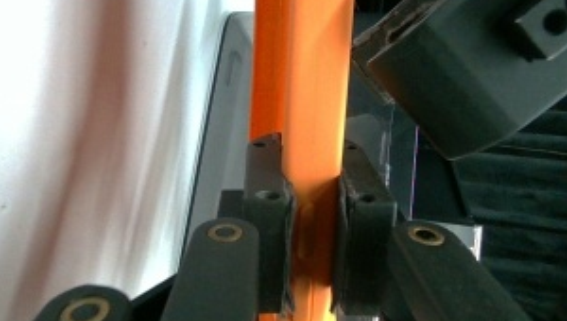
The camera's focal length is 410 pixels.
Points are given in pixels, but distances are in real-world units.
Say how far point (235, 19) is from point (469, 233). Around 64.7 inches, point to point.
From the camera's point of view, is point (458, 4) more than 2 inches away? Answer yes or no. yes
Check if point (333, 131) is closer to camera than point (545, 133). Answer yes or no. yes
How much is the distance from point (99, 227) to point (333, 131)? Around 3.5 inches.
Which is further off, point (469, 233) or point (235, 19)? I'd go with point (469, 233).
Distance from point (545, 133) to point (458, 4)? They're about 100.2 inches apart.
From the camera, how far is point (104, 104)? It's roughly 4.8 inches from the lens.
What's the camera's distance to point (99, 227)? Point (99, 227) sits about 5.0 inches away.
